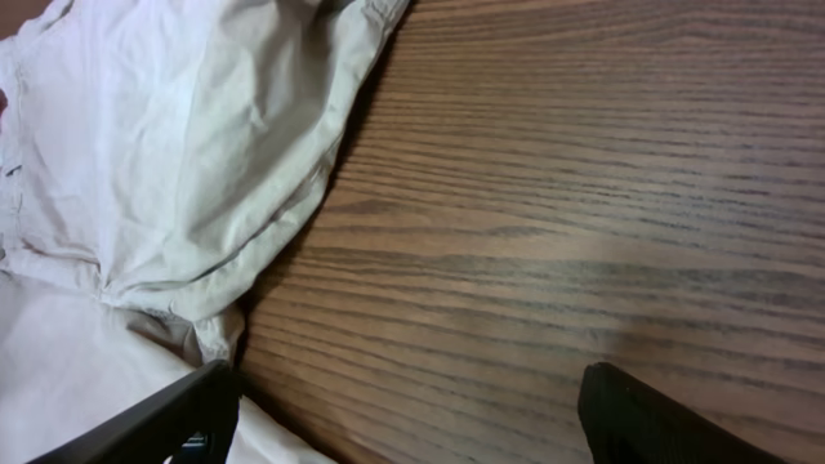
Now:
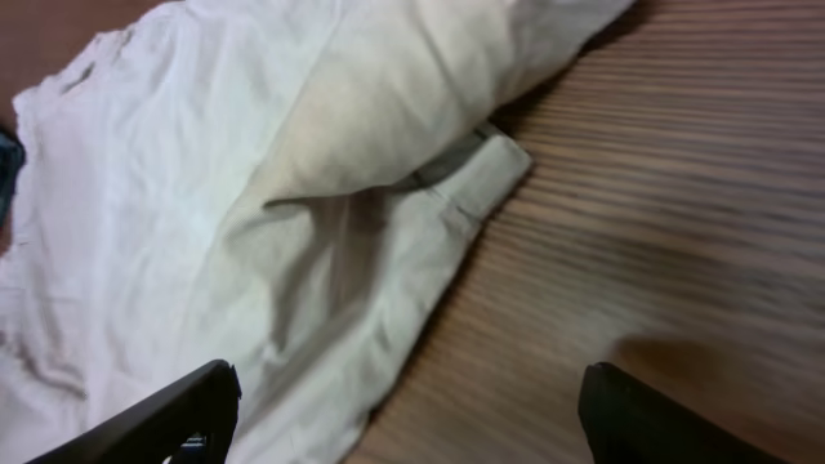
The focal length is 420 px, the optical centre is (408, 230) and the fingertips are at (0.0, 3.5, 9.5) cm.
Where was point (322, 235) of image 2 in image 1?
[285, 24]
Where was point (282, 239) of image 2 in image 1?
[259, 20]
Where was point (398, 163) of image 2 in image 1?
out of view
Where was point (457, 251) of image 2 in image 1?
[377, 39]
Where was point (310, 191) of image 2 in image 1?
out of view
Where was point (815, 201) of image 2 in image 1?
out of view
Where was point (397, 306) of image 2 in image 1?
[339, 82]
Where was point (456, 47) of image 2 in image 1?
out of view
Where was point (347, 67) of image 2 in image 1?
out of view
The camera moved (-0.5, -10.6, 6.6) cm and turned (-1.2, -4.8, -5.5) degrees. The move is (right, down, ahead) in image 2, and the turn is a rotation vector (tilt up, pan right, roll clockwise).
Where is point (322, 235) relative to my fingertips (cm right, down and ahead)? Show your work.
In image 1: (285, 24)
Lens distortion: small
Corrected for the turn = (285, 24) rotated by (1.2, 4.8, 5.5) degrees = (342, 8)
Shift in y = 8 - 235 = -227 px
Pixels from centre = 8 - 230 = -222 px
Depth = (focal length × move down - pixels from centre × move ahead) / shift = (420 × (-10.6) - (-222) × 6.6) / (-227) = (-4452 - (-1465.2)) / (-227) = -2986.8 / (-227) = 13.2 cm
Right of the camera = (x - centre x) × depth / focal length = (322 - 408) × 13.2 / 420 = -2.7 cm
Down from the camera = (y - centre y) × depth / focal length = (235 - 230) × 13.2 / 420 = 0.2 cm
From the fingertips = (right, down, depth) - fingertips = (-2.7, 0.2, 13.2) - (0.0, 3.5, 9.5) = (-2.7, -3.3, 3.7) cm
Between the fingers? no
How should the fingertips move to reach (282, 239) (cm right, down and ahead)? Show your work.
In image 1: (259, 20)
Lens distortion: small
Corrected for the turn = (259, 20) rotated by (1.2, 4.8, 5.5) degrees = (317, 3)
Shift in y = 3 - 239 = -236 px
Pixels from centre = 3 - 230 = -227 px
Depth = (focal length × move down - pixels from centre × move ahead) / shift = (420 × (-10.6) - (-227) × 6.6) / (-236) = (-4452 - (-1498.2)) / (-236) = -2953.8 / (-236) = 12.5 cm
Right of the camera = (x - centre x) × depth / focal length = (282 - 408) × 12.5 / 420 = -3.8 cm
Down from the camera = (y - centre y) × depth / focal length = (239 - 230) × 12.5 / 420 = 0.3 cm
From the fingertips = (right, down, depth) - fingertips = (-3.8, 0.3, 12.5) - (0.0, 3.5, 9.5) = (-3.8, -3.2, 3.0) cm
Between the fingers? no
